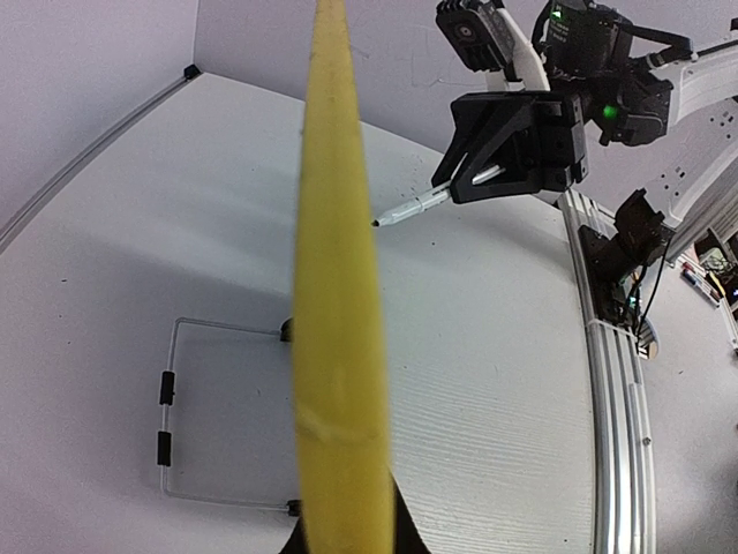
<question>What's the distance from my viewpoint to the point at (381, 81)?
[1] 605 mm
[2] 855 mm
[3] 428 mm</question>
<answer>[1] 605 mm</answer>
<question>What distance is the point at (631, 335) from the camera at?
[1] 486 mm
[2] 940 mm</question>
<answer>[1] 486 mm</answer>
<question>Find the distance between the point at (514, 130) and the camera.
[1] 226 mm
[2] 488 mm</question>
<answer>[1] 226 mm</answer>
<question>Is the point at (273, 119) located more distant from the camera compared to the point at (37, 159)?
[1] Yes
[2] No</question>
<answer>[1] Yes</answer>
